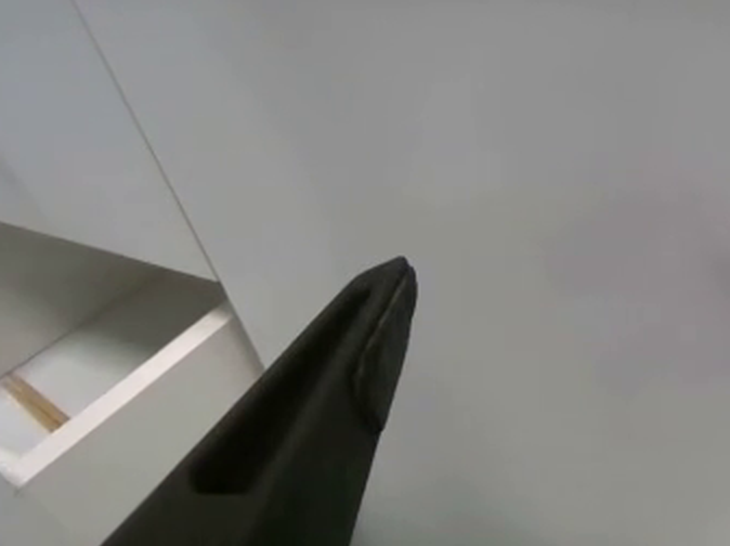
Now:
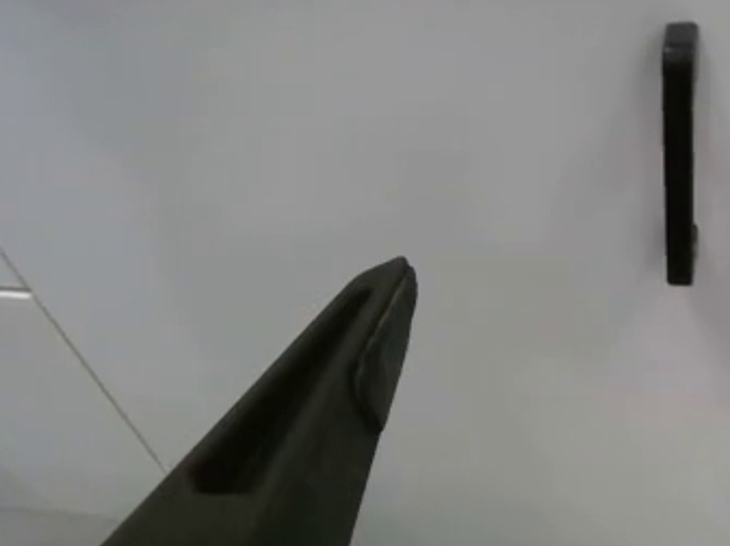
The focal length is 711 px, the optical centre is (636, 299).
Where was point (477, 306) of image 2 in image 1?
[670, 400]
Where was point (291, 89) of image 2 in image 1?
[516, 143]
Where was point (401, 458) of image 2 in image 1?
[546, 520]
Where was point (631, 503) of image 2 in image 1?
out of view
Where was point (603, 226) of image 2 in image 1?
out of view
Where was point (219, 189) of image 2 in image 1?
[417, 230]
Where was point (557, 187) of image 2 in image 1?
out of view
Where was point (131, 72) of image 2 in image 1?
[350, 100]
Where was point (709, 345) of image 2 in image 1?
out of view
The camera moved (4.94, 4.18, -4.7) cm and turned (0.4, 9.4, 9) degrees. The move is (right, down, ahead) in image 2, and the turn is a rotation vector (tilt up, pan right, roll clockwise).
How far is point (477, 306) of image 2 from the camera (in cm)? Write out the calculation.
In image 1: (670, 400)
Lens distortion: small
Without the rotation = (670, 400) rotated by (-0.4, -9.4, -9) degrees = (569, 408)
Shift in y = 408 - 306 = 102 px
Pixels from centre = 408 - 299 = 109 px
Depth = (focal length * move down - pixels from centre * move ahead) / shift = (711 * 4.18 - 109 * (-4.7)) / 102 = (2971.98 - (-512.3)) / 102 = 3484.28 / 102 = 34.2 cm
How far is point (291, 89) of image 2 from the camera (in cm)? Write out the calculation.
In image 1: (516, 143)
Lens distortion: small
Without the rotation = (516, 143) rotated by (-0.4, -9.4, -9) degrees = (368, 172)
Shift in y = 172 - 89 = 83 px
Pixels from centre = 172 - 299 = -127 px
Depth = (focal length * move down - pixels from centre * move ahead) / shift = (711 * 4.18 - (-127) * (-4.7)) / 83 = (2971.98 - 596.9) / 83 = 2375.08 / 83 = 28.6 cm
